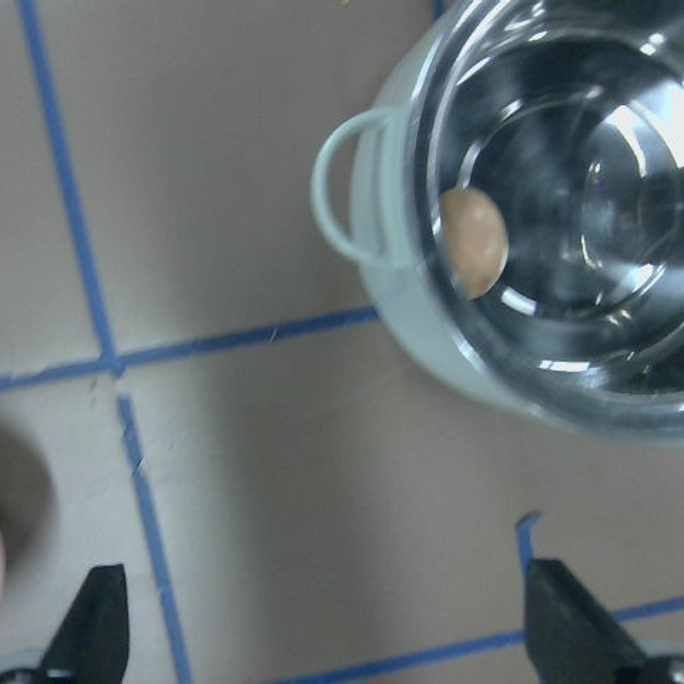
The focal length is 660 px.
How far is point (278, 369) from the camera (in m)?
0.435
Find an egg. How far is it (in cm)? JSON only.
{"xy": [470, 214], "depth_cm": 38.0}
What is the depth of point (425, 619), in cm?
46.4
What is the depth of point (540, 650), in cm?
13.8
